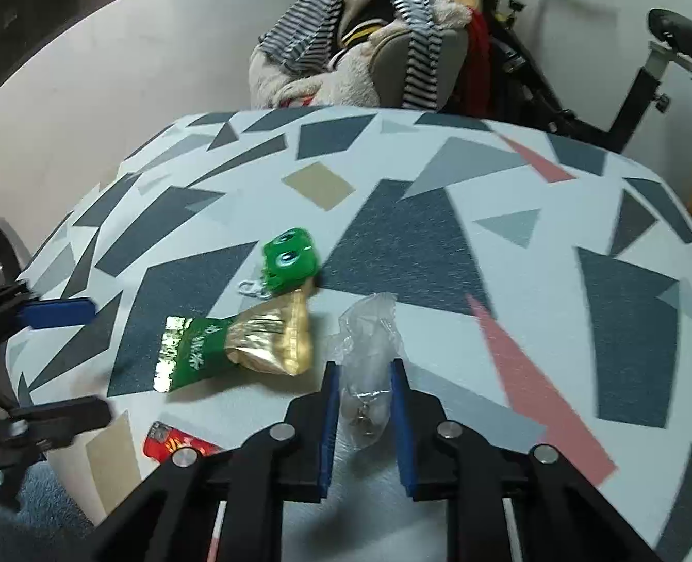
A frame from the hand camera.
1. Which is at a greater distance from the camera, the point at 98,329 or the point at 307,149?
point at 307,149
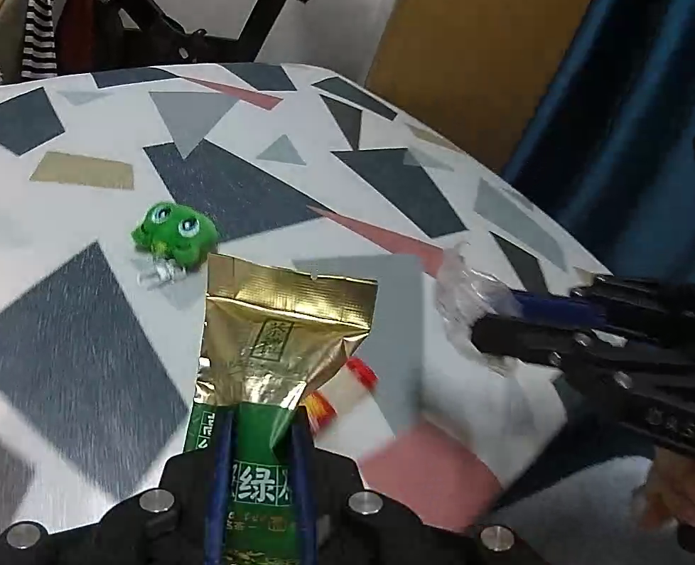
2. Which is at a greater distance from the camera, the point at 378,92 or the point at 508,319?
point at 378,92
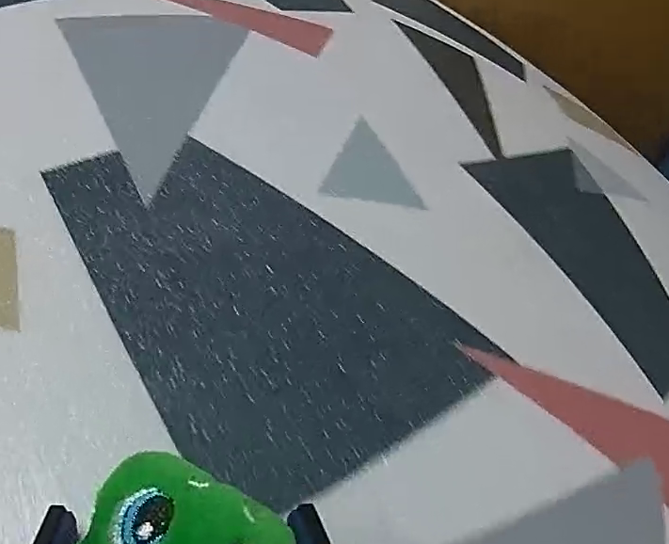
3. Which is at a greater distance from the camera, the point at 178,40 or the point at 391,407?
point at 178,40
